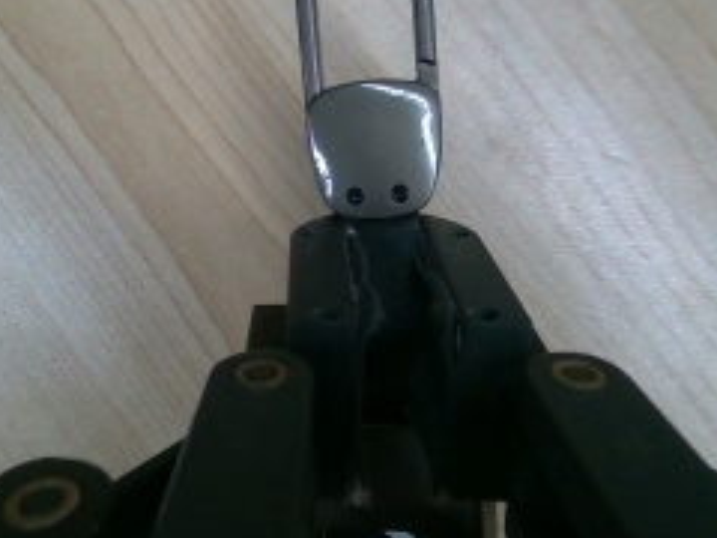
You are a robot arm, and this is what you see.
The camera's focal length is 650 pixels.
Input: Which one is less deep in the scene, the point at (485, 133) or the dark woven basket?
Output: Dark woven basket not found
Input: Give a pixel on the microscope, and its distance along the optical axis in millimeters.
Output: No microscope in this image
Input: is there a key clip here
Output: Yes
Input: distance camera the point at (291, 46)
Report lengths in millimeters. Leave out the unit.
Output: 131
